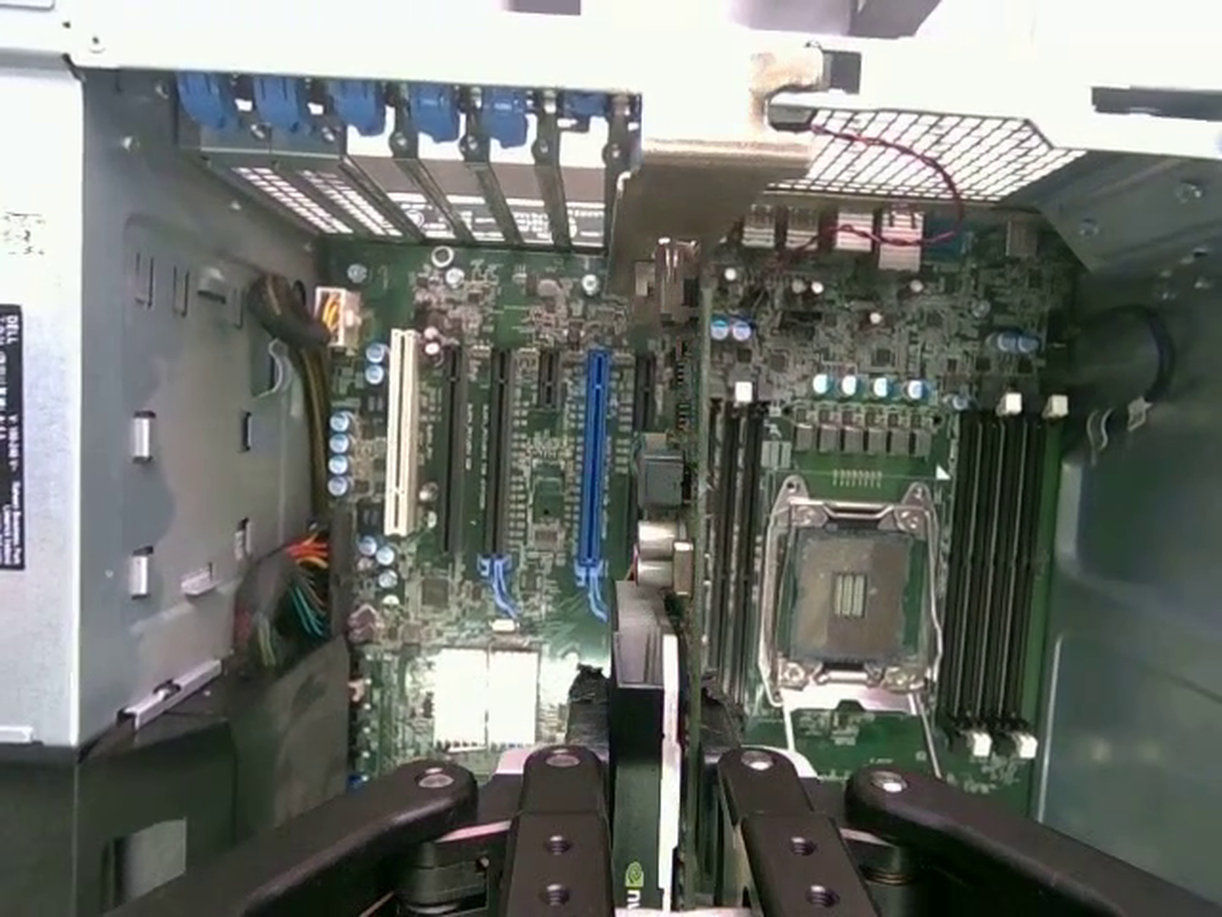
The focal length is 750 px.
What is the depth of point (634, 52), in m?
0.171
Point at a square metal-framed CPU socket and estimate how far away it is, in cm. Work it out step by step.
Pixel: (850, 568)
Edges: (846, 699), (853, 502)
Span in the image = √((853 − 846)² + (699 − 502)²) = 197 px
Real span ≈ 8.5 cm
Distance from the camera = focal length × real span ÷ span in the image = 750 × 8.5 ÷ 197 = 32.4 cm
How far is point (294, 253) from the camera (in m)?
0.299
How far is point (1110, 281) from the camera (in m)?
0.298
